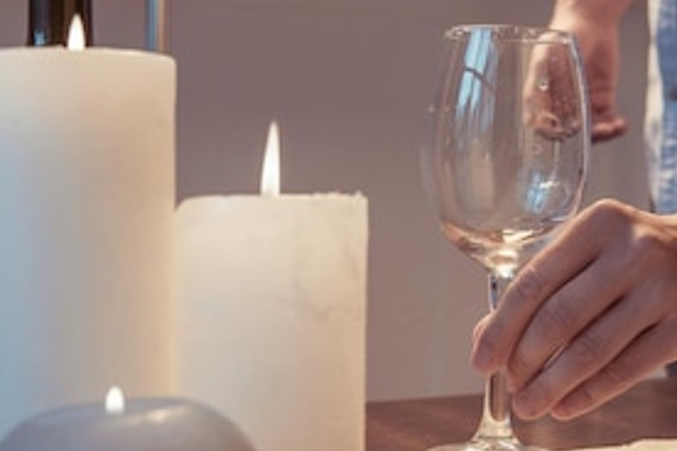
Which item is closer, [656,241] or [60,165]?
[60,165]

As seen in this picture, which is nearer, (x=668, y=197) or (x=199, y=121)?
(x=668, y=197)

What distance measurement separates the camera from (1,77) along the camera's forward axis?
0.52 meters

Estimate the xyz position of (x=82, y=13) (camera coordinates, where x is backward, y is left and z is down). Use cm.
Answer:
(-60, 11, -9)

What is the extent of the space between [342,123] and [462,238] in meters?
1.67

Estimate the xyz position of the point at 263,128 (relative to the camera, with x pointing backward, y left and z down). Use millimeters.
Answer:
(-2359, 128, -167)

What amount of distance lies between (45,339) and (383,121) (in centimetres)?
197

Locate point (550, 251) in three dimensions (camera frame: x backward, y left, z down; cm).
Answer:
(-68, -11, 1)

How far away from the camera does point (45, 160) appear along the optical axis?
0.51 m

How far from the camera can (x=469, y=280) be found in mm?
2530

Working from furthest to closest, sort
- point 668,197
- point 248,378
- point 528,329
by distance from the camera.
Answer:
point 668,197 → point 528,329 → point 248,378

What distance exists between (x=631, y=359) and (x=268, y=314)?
0.93 feet

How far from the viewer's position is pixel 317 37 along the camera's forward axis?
2.40 metres

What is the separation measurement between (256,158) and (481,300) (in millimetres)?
531

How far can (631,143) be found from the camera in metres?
2.67

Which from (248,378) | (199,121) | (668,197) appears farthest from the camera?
(199,121)

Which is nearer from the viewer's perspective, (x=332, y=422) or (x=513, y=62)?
(x=332, y=422)

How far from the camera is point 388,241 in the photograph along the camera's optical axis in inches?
97.3

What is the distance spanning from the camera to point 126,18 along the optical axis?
2232 mm

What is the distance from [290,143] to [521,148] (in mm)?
1659

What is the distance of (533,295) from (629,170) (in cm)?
206

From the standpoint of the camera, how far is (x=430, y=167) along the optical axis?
29.9 inches

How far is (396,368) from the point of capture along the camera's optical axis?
249 cm
